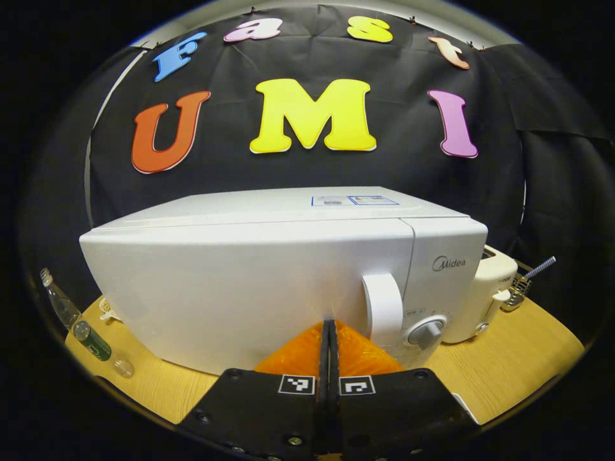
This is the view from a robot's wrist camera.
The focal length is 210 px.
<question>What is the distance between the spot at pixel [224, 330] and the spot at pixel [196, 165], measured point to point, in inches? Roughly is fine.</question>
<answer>21 in.</answer>
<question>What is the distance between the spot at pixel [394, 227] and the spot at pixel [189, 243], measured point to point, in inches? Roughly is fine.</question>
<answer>5 in.</answer>
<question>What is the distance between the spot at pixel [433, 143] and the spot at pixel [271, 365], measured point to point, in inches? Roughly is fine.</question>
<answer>26 in.</answer>
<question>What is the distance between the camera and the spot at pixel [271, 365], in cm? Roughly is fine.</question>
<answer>8 cm.</answer>
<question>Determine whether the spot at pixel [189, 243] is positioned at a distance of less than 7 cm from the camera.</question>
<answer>Nope.</answer>
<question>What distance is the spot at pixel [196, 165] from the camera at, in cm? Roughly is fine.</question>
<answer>49 cm.</answer>
